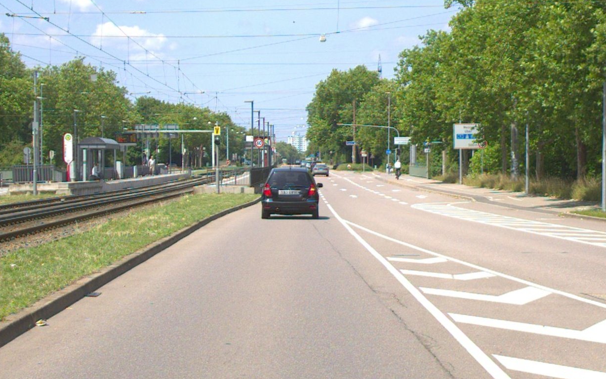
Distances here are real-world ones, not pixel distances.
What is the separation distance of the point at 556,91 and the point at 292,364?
2139 inches

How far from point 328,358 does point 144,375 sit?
174 centimetres

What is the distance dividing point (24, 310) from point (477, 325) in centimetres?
445

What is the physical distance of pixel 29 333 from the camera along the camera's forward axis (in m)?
15.0

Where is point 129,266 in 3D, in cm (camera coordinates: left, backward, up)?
(242, -2365, -107)

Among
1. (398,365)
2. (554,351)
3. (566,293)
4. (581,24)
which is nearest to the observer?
(398,365)

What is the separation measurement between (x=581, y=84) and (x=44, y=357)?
4746cm

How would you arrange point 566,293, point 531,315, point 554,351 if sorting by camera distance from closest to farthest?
point 554,351 → point 531,315 → point 566,293

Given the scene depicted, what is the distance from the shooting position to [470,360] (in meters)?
13.7

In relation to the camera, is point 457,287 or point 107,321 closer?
point 107,321

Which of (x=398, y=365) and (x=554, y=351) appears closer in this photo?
(x=398, y=365)

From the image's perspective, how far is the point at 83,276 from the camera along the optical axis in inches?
798

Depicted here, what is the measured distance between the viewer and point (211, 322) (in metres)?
16.9

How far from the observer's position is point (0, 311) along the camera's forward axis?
51.1 feet

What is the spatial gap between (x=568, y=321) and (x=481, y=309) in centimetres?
171

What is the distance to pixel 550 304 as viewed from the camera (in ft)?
64.4

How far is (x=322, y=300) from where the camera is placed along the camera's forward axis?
64.7 feet

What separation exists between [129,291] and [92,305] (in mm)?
1650

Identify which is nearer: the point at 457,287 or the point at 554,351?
the point at 554,351

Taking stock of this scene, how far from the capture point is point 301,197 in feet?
165

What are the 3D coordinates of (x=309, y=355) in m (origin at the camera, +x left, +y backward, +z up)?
(-0.06, -13.95, -1.36)

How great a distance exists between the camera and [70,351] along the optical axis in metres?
14.1

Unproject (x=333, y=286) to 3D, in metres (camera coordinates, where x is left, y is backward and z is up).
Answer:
(-0.40, -21.93, -1.25)
